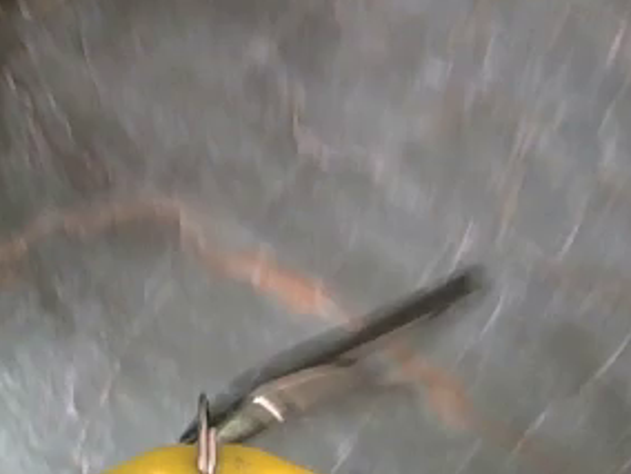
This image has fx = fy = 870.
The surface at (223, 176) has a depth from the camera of 7 inches.
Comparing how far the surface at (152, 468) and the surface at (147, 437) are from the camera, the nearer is the surface at (152, 468).
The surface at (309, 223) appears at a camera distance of 7 inches.
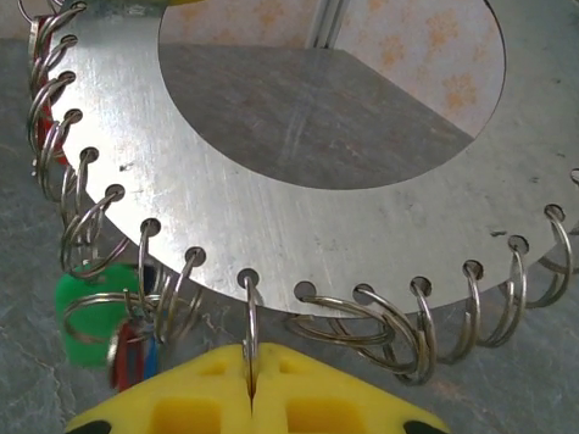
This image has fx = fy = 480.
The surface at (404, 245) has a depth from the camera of 4 inches.
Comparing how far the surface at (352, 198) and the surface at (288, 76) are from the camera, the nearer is the surface at (352, 198).
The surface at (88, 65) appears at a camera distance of 4 inches.
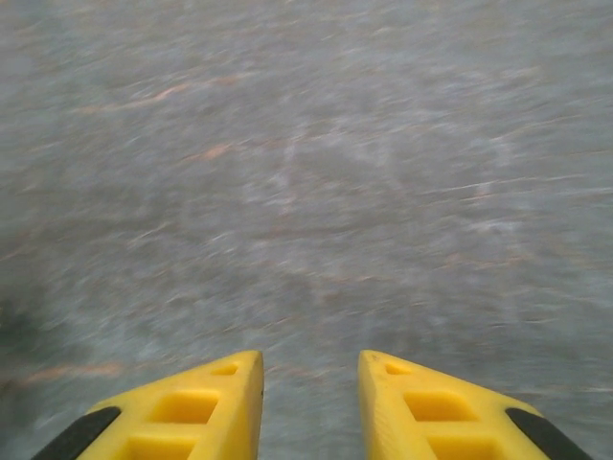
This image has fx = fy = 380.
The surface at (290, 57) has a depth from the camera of 14 inches.
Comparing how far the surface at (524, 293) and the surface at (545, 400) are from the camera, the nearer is the surface at (545, 400).
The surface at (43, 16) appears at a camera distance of 21 inches.
